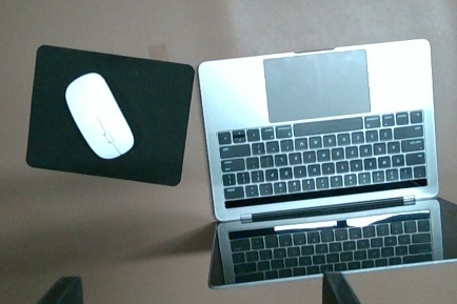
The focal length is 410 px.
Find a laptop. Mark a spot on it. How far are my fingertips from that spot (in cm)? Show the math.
Where the fingertips would meet: at (205, 283), depth ~ 16.4 cm
Laptop: at (322, 136), depth ~ 53.7 cm
Ahead = object depth - fingertip depth = 53.7 - 16.4 = 37.3 cm
Right of the fingertips ~ 13.1 cm
Down from the fingertips ~ -5.4 cm
Straight-line distance = sqrt(ahead**2 + right**2 + down**2) = sqrt(37.3**2 + 13.1**2 + (-5.4)**2) = 39.9 cm
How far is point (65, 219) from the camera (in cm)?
54.4
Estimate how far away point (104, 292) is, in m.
0.553
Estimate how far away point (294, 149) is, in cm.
53.8
